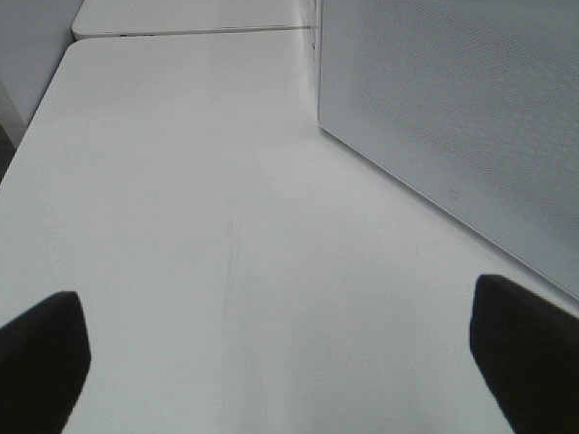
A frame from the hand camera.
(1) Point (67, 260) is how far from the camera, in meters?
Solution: 0.446 meters
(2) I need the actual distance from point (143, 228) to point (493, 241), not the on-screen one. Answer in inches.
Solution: 13.0 inches
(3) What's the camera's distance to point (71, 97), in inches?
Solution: 23.9 inches
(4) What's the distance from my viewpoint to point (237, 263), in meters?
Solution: 0.439 meters
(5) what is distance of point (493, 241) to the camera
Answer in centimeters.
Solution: 44.5 centimeters
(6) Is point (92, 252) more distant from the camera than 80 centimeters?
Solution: no
